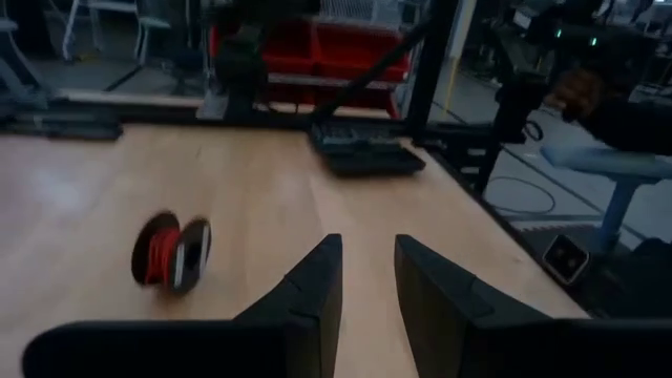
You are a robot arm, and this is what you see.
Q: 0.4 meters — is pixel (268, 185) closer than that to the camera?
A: no
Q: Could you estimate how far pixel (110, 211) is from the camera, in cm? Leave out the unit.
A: 38.5
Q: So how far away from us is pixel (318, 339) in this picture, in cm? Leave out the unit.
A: 5.8
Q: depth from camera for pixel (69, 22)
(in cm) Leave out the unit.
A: 418.5
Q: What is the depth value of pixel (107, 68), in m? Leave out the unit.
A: 3.595
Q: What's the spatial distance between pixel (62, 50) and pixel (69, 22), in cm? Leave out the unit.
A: 64.5
